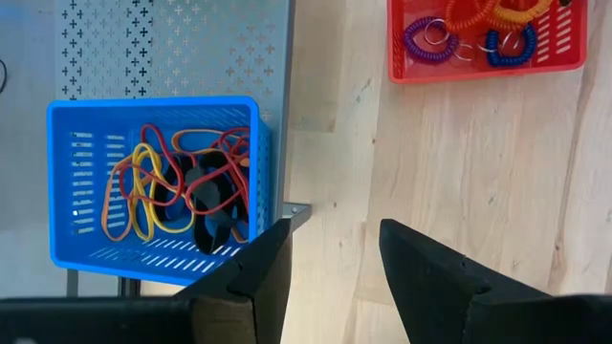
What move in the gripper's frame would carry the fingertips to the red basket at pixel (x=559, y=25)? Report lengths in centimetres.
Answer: The hand-frame displacement from the fingertips to the red basket at pixel (x=559, y=25) is 21.1cm to the right, 8.7cm up and 20.3cm forward.
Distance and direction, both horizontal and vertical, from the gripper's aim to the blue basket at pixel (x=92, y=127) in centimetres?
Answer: For the TCP to aim directly at the blue basket at pixel (x=92, y=127), the required in-plane correction is 16.9cm to the left and 1.2cm up.
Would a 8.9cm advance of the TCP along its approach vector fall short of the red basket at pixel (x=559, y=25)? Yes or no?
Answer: yes
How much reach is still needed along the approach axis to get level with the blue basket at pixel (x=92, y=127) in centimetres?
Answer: In the pointing direction, the distance still to close between the jaws and the blue basket at pixel (x=92, y=127) is 12.5cm.
